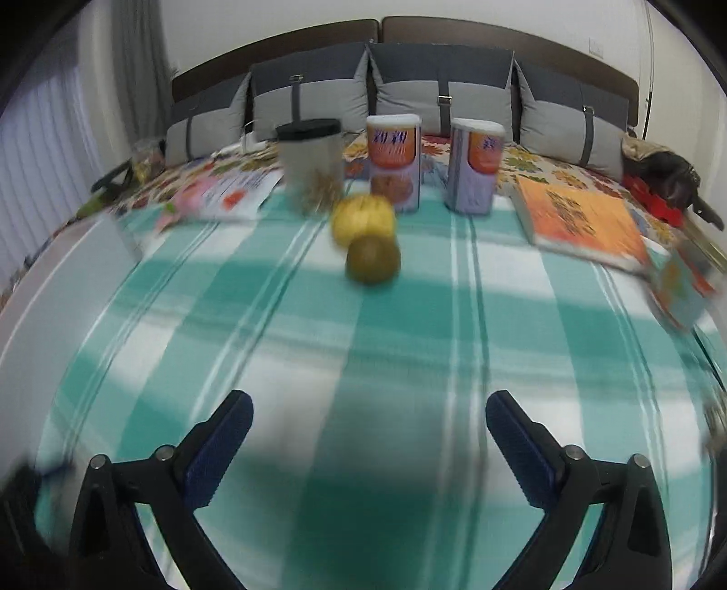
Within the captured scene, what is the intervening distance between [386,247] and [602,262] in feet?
0.882

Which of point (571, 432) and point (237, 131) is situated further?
point (237, 131)

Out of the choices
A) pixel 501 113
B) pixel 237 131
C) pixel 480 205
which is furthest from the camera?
pixel 237 131

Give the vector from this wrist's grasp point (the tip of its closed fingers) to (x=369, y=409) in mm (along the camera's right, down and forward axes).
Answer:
(0, 24, 38)

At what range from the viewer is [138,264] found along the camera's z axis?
1.031 ft

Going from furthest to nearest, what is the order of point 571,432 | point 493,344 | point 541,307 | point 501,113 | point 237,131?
point 237,131 > point 501,113 > point 541,307 > point 493,344 > point 571,432

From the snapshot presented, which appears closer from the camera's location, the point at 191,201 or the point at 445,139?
the point at 191,201

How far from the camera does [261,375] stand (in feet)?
0.616

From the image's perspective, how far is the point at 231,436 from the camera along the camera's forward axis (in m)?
0.085

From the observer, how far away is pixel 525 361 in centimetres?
18.0

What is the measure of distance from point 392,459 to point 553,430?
10.8 centimetres

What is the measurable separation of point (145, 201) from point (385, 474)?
4.030 ft

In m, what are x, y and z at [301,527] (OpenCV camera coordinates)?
(-0.037, 0.120, 0.118)

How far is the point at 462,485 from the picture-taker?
0.130 meters

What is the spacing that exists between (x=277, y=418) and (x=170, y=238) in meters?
0.361

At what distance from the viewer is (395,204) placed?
12.41 inches

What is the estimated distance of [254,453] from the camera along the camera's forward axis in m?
0.149

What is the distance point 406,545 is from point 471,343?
0.473 ft

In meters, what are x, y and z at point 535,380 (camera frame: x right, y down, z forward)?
(0.119, 0.048, 0.169)

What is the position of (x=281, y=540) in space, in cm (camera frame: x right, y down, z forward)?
(-4.9, 12.8, 11.2)

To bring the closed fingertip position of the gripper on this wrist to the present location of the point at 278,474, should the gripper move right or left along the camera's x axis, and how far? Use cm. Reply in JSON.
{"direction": "left", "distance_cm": 5.4}

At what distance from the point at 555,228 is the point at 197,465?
0.362 metres

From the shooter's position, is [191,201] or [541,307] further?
[191,201]

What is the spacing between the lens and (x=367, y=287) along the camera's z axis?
241 millimetres

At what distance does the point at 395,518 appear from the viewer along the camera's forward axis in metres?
0.121

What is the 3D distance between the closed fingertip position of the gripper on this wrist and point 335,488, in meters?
0.066

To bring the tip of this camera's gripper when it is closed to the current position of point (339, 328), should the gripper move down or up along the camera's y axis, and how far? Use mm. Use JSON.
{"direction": "up", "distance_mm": 24}
